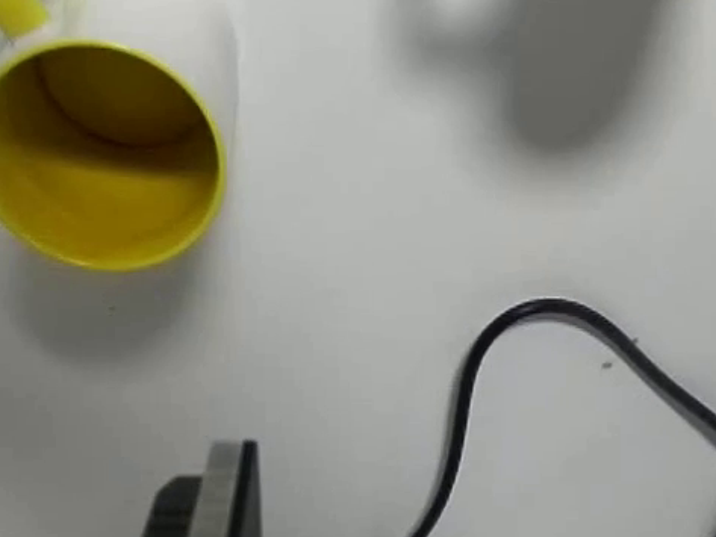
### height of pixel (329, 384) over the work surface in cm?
~0.0 cm

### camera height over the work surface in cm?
~40.0 cm

